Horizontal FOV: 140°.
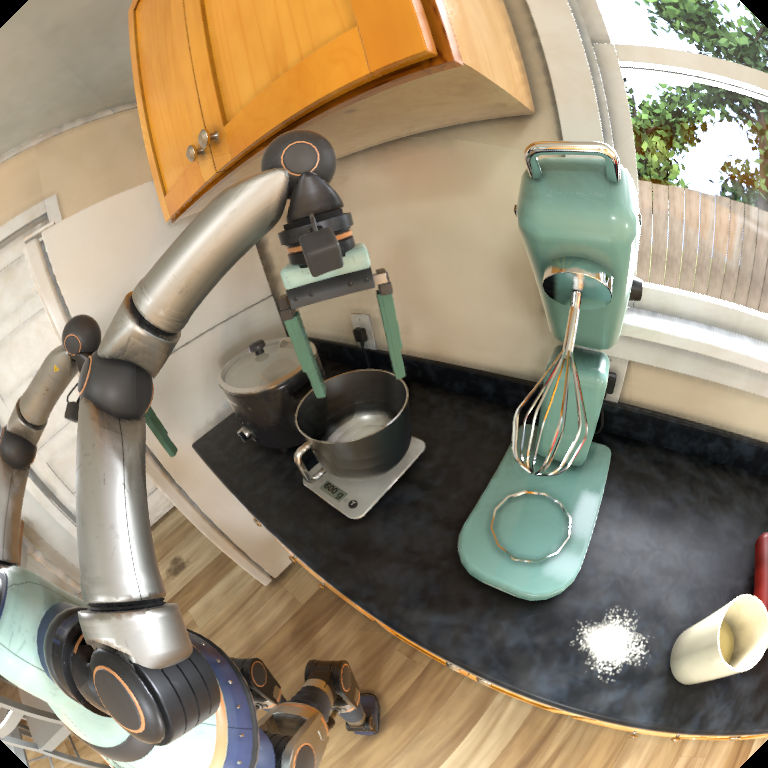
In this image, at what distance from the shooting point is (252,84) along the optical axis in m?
0.244

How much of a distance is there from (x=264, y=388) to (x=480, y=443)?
456mm

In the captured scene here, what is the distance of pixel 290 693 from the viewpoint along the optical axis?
80.0 cm

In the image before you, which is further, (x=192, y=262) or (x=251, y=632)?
(x=251, y=632)

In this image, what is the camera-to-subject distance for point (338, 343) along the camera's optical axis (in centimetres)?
97.6

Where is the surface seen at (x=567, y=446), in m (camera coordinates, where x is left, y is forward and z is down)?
(-0.306, 0.458, 0.104)

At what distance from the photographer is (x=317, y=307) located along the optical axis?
3.145 feet

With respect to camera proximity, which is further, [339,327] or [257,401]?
[339,327]

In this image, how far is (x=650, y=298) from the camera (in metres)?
0.407

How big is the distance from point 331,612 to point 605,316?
4.750 feet

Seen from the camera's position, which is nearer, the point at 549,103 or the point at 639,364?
the point at 549,103

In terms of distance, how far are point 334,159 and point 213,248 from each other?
126 mm

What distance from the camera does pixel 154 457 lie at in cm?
78.4

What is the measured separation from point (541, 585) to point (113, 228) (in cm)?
117.2

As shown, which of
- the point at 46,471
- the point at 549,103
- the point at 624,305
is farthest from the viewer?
the point at 46,471

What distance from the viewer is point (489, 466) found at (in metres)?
0.565

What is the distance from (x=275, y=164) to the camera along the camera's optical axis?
0.199m

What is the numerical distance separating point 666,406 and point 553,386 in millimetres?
303

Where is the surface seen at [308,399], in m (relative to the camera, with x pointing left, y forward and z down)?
(0.146, 0.600, 0.030)

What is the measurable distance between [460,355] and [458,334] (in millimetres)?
55

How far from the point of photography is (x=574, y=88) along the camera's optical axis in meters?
0.252

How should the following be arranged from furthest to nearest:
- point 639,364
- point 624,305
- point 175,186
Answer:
point 175,186 > point 639,364 > point 624,305

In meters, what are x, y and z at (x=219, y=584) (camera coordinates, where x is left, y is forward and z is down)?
(0.871, 1.276, 1.062)
